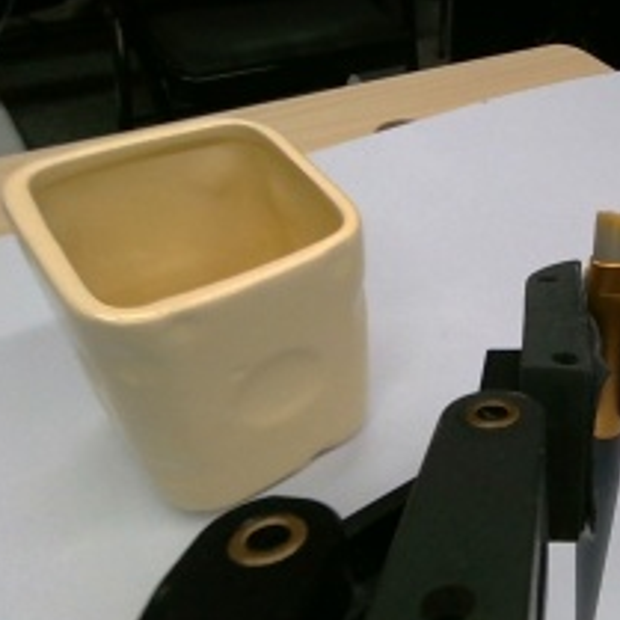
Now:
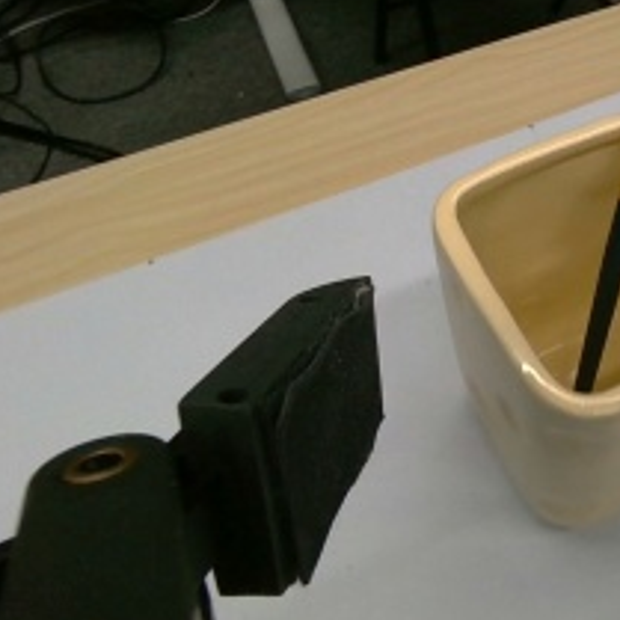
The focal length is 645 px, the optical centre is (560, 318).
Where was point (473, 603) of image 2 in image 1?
[89, 605]
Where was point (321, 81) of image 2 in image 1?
hidden
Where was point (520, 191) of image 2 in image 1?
[115, 177]
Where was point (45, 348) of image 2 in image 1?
out of view
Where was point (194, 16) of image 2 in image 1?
out of view
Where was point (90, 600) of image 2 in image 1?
on the gripper
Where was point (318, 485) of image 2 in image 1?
on the gripper
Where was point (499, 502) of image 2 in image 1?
[135, 505]
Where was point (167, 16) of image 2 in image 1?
out of view
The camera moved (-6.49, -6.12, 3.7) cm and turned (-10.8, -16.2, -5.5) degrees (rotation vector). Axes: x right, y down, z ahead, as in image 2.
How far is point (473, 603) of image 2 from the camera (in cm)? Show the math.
Match in image 1: (89, 605)
Lens distortion: small
Without the rotation = (89, 605) rotated by (10.8, 16.2, 5.5) degrees = (327, 411)
Disparity in y = 411 - 603 = -192 px
Pixels from centre = 411 - 318 = 93 px
Depth = (focal length * move down - pixels from centre * move ahead) / disparity = (645 * (-6.12) - 93 * 3.7) / (-192) = (-3947.4 - 344.1) / (-192) = -4291.5 / (-192) = 22.4 cm
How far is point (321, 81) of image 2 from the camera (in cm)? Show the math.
Match in image 1: hidden, so can't triangulate
Depth: about 132.1 cm
